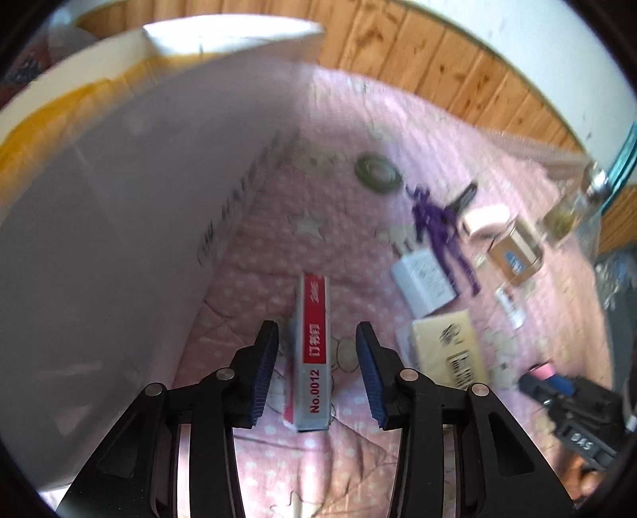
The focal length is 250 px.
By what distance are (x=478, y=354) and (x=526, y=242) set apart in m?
0.14

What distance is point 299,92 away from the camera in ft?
0.54

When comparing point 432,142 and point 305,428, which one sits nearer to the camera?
point 305,428

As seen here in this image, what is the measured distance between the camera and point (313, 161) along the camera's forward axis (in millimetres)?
216

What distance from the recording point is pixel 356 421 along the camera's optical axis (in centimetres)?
11.5

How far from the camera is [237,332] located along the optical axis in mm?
128

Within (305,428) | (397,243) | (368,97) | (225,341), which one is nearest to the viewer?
(305,428)

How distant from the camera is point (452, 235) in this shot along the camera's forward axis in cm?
20.4

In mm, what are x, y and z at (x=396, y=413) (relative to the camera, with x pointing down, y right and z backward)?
(47, 26, -64)

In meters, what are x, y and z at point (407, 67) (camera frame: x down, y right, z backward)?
(-0.420, 0.196, -0.371)

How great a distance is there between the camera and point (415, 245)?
0.627 ft

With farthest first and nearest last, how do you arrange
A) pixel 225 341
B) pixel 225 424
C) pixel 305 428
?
1. pixel 225 341
2. pixel 305 428
3. pixel 225 424

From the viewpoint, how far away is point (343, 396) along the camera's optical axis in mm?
122

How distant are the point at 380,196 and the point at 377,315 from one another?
0.373 ft

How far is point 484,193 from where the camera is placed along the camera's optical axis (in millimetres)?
282

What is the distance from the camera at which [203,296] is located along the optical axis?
0.432 ft

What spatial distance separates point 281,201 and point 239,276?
0.07 m

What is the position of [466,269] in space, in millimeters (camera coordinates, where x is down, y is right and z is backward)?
(5, 123, -174)

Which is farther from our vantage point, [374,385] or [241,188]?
[241,188]

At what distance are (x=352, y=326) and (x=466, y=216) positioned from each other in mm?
161

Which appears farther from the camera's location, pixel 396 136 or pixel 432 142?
pixel 432 142

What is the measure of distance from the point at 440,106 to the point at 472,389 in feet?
1.99

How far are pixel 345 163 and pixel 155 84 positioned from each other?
8.13 inches
